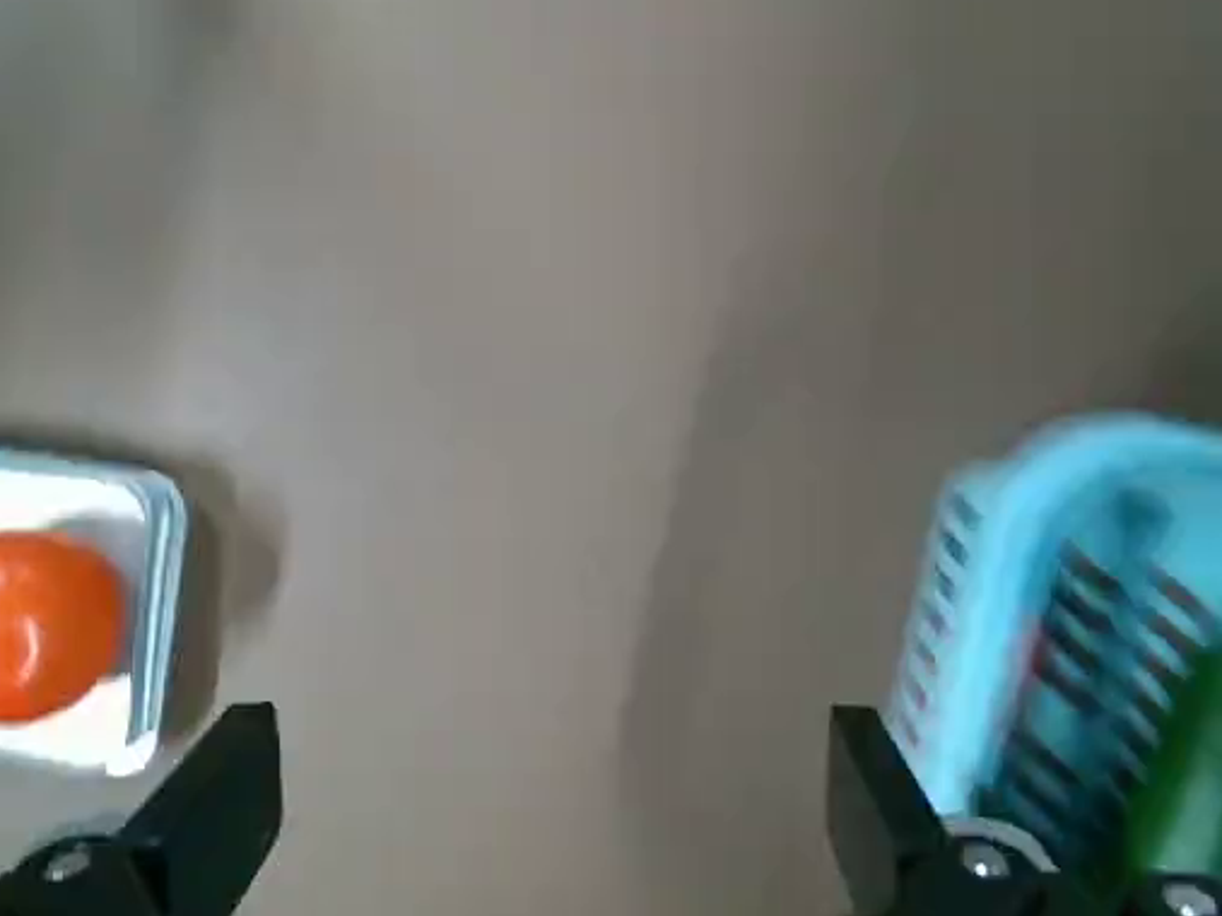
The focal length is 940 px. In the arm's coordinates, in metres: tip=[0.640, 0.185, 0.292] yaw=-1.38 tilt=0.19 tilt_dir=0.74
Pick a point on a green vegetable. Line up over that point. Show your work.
Green vegetable: pixel (1189, 818)
Going straight down, the gripper lands at: (656, 525)
Offset right in the picture ≈ 0.230 m
Offset up in the picture ≈ -0.121 m
Picture right, in the arm's axes = (cos(yaw), sin(yaw)) = (cos(-1.38), sin(-1.38)) = (0.190, -0.982)
Picture up, in the arm's axes = (-sin(yaw), cos(yaw)) = (0.982, 0.190)
Move = offset right · picture right + offset up · picture up = 0.230 · (0.190, -0.982) + (-0.121) · (0.982, 0.190) = (-0.075, -0.249) m
New position = tip + move = (0.640, 0.185) + (-0.075, -0.249) = (0.565, -0.064) m
Length of the move = √((-0.075)² + (-0.249)²) = 0.260 m
Already lined up (within 0.02 m)? 0.260 ≥ 0.02, so no
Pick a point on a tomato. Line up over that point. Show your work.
Tomato: pixel (15, 613)
Going straight down, the gripper lands at: (656, 525)
Offset right in the picture ≈ -0.259 m
Offset up in the picture ≈ -0.028 m
Picture right, in the arm's axes = (cos(yaw), sin(yaw)) = (cos(-1.38), sin(-1.38)) = (0.190, -0.982)
Picture up, in the arm's axes = (-sin(yaw), cos(yaw)) = (0.982, 0.190)
Move = offset right · picture right + offset up · picture up = -0.259 · (0.190, -0.982) + (-0.028) · (0.982, 0.190) = (-0.077, 0.249) m
New position = tip + move = (0.640, 0.185) + (-0.077, 0.249) = (0.563, 0.434) m
Length of the move = √((-0.077)² + 0.249²) = 0.261 m
Already lined up (within 0.02 m)? 0.261 ≥ 0.02, so no
